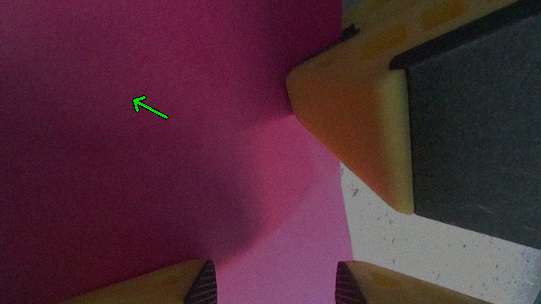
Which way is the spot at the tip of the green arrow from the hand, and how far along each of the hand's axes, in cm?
left: 2.7 cm, up: 4.6 cm and forward: 0.1 cm
